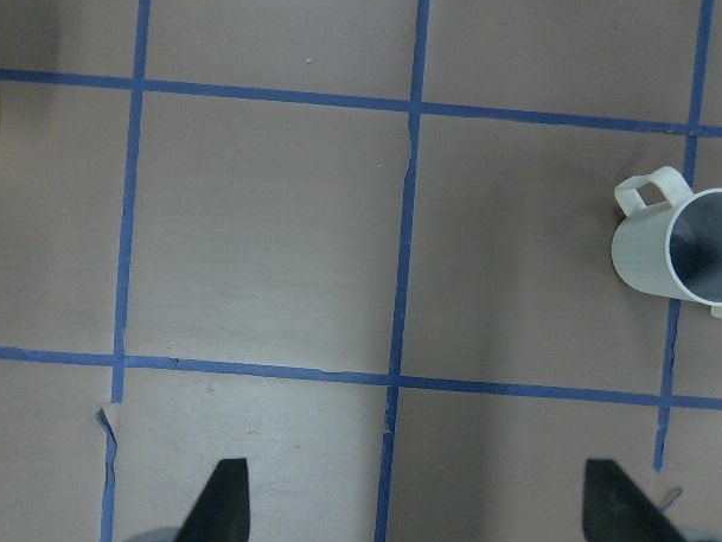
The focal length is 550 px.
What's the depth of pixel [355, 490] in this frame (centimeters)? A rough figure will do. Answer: About 48 centimeters.
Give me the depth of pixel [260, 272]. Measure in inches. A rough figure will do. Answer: Somewhere near 19 inches.
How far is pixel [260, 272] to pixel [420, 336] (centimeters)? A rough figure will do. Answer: The distance is about 15 centimeters.
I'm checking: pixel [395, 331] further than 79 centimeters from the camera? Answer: no
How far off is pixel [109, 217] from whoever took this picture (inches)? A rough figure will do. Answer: Close to 19 inches.
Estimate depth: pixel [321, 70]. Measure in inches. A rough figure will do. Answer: It's roughly 19 inches from the lens.
